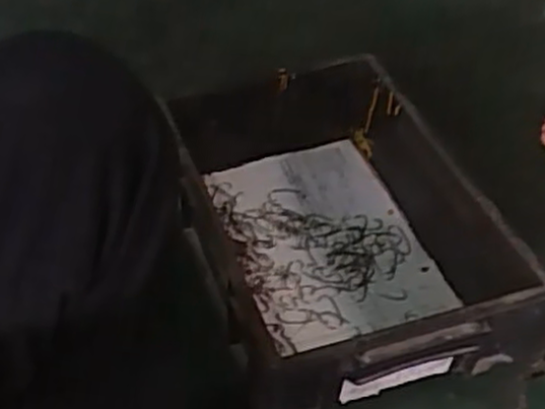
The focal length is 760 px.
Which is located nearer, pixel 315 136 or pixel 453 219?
pixel 453 219

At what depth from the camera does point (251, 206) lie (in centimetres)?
82.2

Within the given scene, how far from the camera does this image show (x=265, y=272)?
77.0cm

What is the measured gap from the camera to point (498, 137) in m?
0.96

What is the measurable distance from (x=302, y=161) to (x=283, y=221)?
3.98 inches

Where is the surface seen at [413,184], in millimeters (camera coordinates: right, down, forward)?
(143, -21, 805)

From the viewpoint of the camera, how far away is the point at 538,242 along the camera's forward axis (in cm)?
86.3

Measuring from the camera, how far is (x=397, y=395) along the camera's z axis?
69.0cm

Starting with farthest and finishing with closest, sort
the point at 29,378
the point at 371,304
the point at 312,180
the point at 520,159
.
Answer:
the point at 520,159
the point at 312,180
the point at 371,304
the point at 29,378

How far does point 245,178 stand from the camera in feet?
2.78

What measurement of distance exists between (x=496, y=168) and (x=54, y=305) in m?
0.74

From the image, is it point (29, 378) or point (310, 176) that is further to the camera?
point (310, 176)

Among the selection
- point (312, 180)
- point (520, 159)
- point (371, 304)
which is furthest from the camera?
point (520, 159)

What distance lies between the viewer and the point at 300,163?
0.88 m

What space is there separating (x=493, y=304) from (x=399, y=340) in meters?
0.09

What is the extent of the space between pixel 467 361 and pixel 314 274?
0.537ft

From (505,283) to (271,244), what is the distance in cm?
23.0

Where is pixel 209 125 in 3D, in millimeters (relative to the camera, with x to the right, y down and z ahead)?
(-69, -87, 832)

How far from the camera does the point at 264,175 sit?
85.4 centimetres

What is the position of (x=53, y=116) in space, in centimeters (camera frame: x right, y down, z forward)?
(-9.2, -3.7, 31.0)

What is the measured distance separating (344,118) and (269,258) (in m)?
0.19

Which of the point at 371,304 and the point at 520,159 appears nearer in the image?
the point at 371,304

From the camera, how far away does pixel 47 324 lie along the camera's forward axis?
12.15 inches
